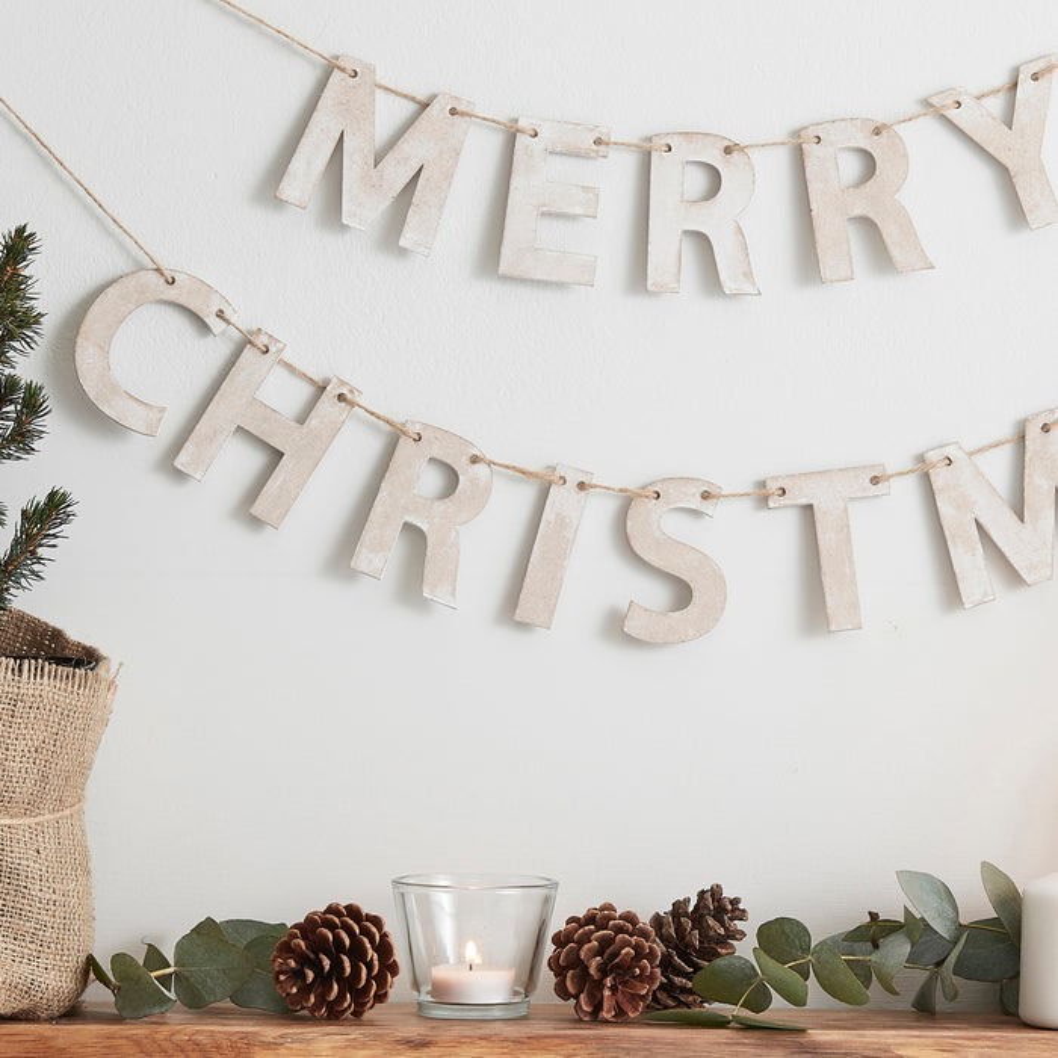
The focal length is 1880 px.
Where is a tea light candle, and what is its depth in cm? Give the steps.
Location: (472, 981)
Endpoints: (431, 981), (513, 981)
Apparent size = 513 − 431 = 82 px
Real size ≈ 3.7 cm
Depth = focal length × real size ÷ apparent size = 1880 × 3.7 ÷ 82 = 84.8 cm
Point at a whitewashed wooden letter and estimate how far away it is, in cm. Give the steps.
Location: (389, 173)
Endpoints: (306, 130), (451, 180)
Apparent size = √((451 − 306)² + (180 − 130)²) = 153 px
Real size ≈ 7.8 cm
Depth = focal length × real size ÷ apparent size = 1880 × 7.8 ÷ 153 = 95.8 cm
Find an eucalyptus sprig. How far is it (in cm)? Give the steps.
Location: (869, 957)
Endpoints: (649, 1014), (1020, 924)
Apparent size = √((1020 − 649)² + (1014 − 924)²) = 382 px
Real size ≈ 18.5 cm
Depth = focal length × real size ÷ apparent size = 1880 × 18.5 ÷ 382 = 91.0 cm
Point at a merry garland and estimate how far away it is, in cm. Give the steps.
Location: (668, 177)
Endpoints: (287, 177), (1049, 183)
Apparent size = √((1049 − 287)² + (183 − 177)²) = 762 px
Real size ≈ 38.9 cm
Depth = focal length × real size ÷ apparent size = 1880 × 38.9 ÷ 762 = 96.0 cm
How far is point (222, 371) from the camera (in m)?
0.950
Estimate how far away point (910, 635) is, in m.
0.969
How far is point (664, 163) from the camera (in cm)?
96.4
